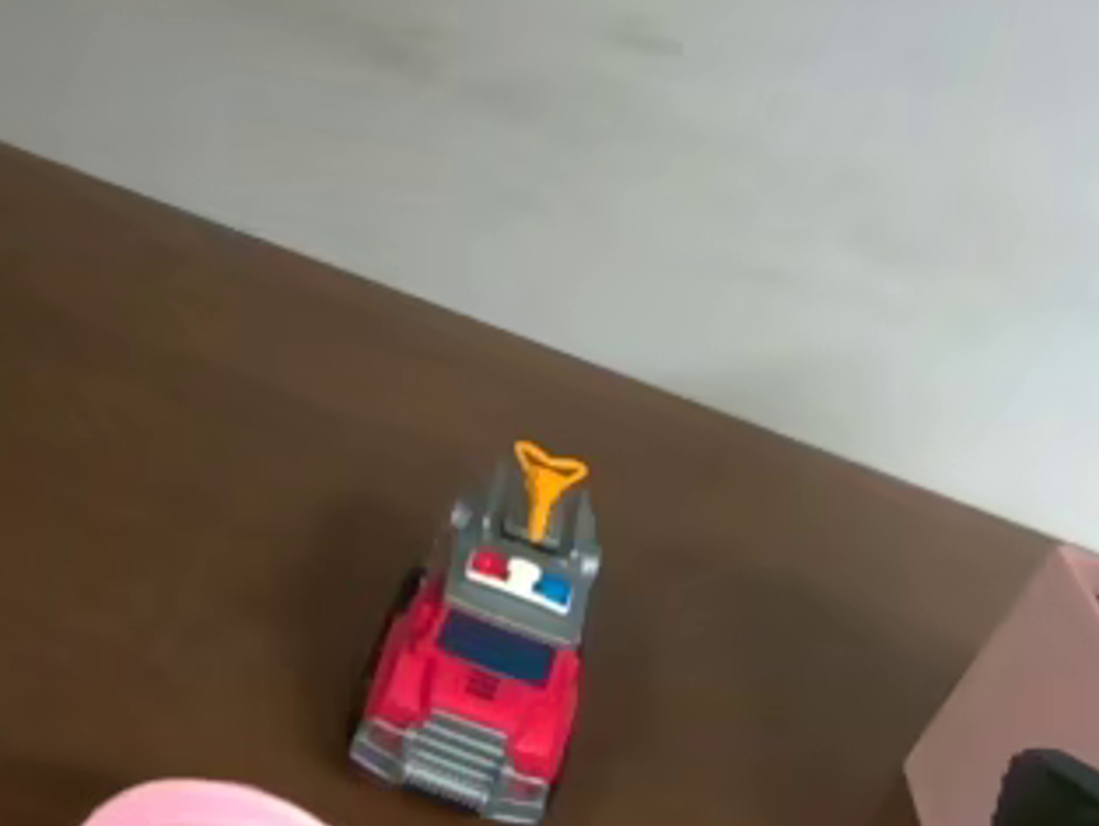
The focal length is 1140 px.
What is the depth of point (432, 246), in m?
0.628
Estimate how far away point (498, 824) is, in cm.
33.0
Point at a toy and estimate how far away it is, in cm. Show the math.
Location: (477, 663)
Opposite edges: (440, 797), (552, 458)
Span in pixels = √((552 - 440)² + (797 - 458)²) = 357 px
Physical span ≈ 10.7 cm
Distance from the camera = focal length · physical span / span in pixels = 1140 · 10.7 / 357 = 34.2 cm
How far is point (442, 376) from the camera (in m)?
0.566
